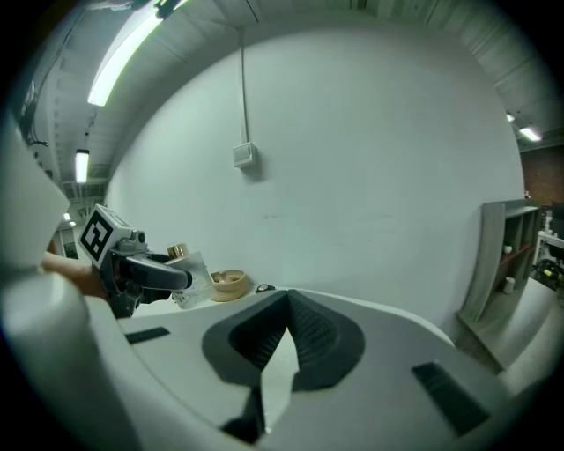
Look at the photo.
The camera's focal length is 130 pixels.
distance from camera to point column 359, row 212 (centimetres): 45.0
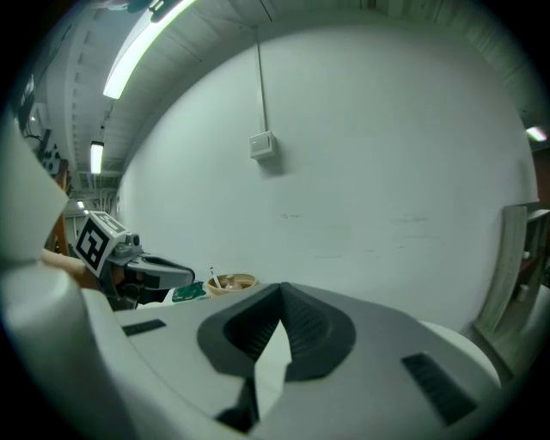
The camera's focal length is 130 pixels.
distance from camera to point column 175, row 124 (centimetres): 70.8
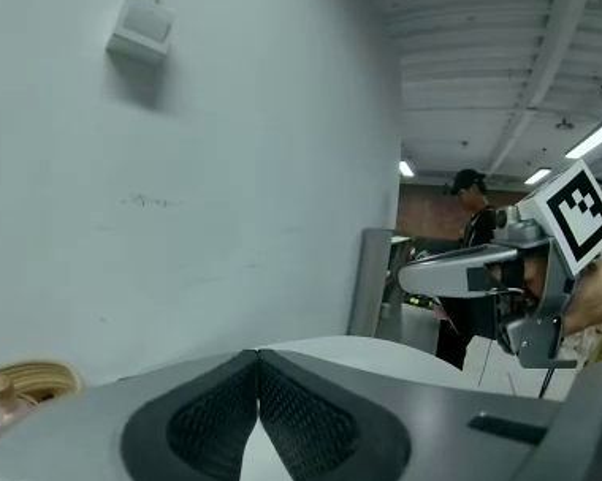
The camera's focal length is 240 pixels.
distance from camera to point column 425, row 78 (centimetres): 205.8
